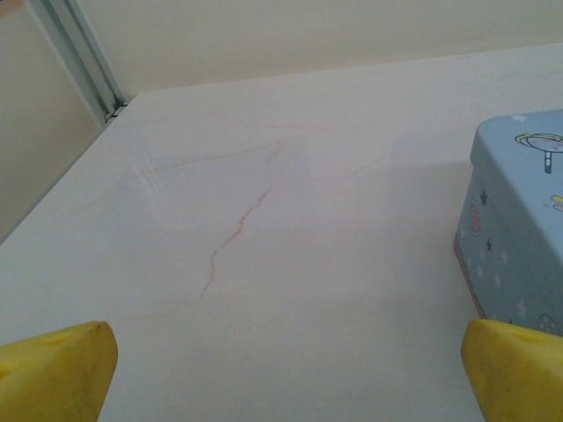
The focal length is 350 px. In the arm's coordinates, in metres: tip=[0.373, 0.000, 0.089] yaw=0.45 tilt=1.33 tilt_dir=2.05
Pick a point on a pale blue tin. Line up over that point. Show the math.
Pale blue tin: at (519, 238)
Where the gripper would land: below the picture
Gap right in the picture ≈ 0.081 m
Gap up in the picture ≈ 0.037 m
Picture right, in the arm's axes = (cos(yaw), sin(yaw)) = (cos(0.45), sin(0.45)) = (0.900, 0.435)
Picture up, in the arm's axes = (-sin(yaw), cos(yaw)) = (-0.435, 0.900)
Move = gap right × picture right + gap up × picture up = 0.081 × (0.900, 0.435) + 0.037 × (-0.435, 0.900) = (0.057, 0.069) m
Target = tip + move = (0.373, 0.000) + (0.057, 0.069) = (0.430, 0.069) m
Length of the move = √(0.057² + 0.069²) = 0.089 m
Lined up already (within 0.02 m)? 0.089 ≥ 0.02, so no
